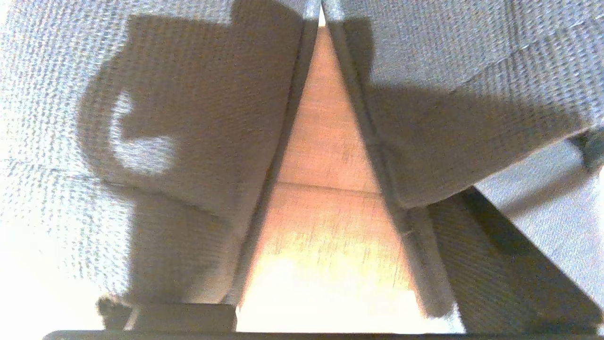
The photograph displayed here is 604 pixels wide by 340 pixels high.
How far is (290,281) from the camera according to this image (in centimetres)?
13.4

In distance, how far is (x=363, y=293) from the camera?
13.6cm

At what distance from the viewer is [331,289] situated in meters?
0.135

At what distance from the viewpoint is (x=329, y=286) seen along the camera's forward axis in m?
0.135

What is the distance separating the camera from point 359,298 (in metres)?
0.135

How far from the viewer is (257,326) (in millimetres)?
134

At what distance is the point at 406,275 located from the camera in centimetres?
13.6

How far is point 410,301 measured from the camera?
13.7cm
